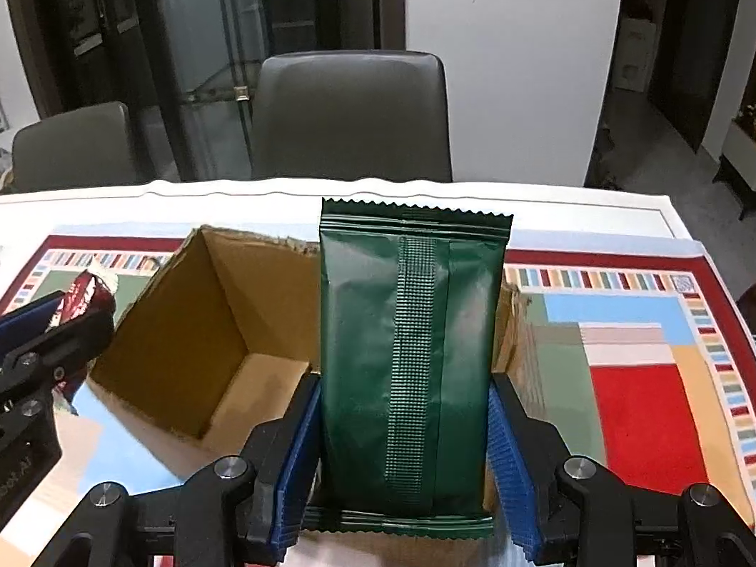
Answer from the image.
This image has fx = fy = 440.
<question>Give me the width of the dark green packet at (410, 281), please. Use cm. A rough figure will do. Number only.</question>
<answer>4</answer>
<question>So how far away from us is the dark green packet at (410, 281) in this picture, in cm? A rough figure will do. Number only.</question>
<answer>12</answer>
